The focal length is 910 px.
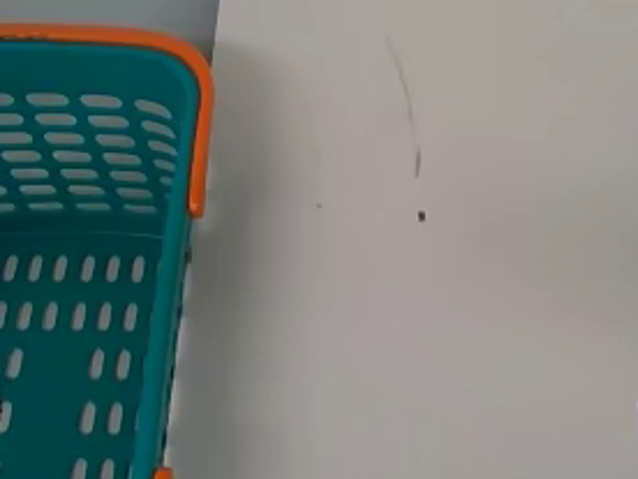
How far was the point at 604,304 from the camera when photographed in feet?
1.583

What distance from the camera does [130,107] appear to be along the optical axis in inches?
22.40

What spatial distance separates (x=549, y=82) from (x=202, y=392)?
0.919 feet

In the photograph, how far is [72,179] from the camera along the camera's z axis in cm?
64.4

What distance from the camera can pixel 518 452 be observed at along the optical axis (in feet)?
1.474

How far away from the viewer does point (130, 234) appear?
0.681 m

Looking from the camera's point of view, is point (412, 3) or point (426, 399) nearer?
point (426, 399)

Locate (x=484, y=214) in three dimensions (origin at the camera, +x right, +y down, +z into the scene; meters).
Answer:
(0.095, -0.015, 0.513)

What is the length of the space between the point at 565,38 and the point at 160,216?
308mm

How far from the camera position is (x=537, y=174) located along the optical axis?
0.523 m

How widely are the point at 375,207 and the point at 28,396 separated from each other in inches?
11.30

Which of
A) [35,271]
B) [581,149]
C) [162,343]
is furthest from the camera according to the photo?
[35,271]

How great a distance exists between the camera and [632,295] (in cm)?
48.4

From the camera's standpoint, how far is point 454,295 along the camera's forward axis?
1.612 feet

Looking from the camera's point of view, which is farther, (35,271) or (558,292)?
(35,271)

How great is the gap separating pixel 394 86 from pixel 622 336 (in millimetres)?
204

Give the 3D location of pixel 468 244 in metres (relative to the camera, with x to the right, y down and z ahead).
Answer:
(0.084, 0.003, 0.505)
